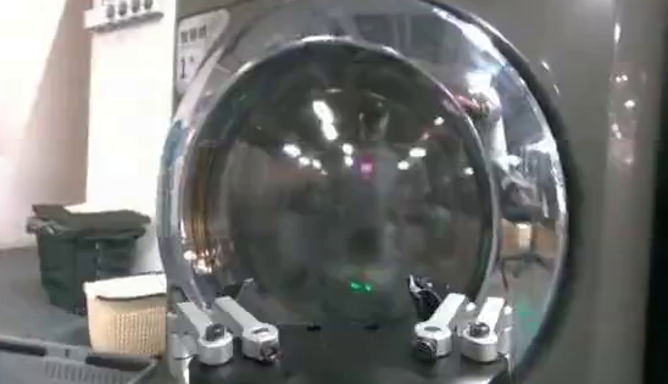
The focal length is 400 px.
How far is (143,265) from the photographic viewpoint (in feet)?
6.080

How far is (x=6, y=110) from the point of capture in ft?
4.606

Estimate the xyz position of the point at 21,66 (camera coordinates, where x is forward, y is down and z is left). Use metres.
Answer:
(1.403, -0.466, 1.161)

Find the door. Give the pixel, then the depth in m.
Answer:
[349, 168], 0.530 m

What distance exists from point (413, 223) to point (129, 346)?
1167 millimetres

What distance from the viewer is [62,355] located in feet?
2.552

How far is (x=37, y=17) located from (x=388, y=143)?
5.208 ft

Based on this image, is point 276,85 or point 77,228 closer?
point 276,85

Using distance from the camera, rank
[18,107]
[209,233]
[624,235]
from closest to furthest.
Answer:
1. [624,235]
2. [209,233]
3. [18,107]

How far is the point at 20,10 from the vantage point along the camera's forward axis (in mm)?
1339

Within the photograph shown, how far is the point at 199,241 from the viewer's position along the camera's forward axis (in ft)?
1.867

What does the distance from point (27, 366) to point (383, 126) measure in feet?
2.833

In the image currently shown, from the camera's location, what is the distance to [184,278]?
549 mm

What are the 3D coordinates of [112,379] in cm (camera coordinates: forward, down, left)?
(76.1, 37.2, 43.9)

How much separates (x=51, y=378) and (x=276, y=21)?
82.1 centimetres

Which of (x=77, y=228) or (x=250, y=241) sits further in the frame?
(x=77, y=228)

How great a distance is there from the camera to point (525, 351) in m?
0.429

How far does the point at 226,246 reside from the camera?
58.0 centimetres
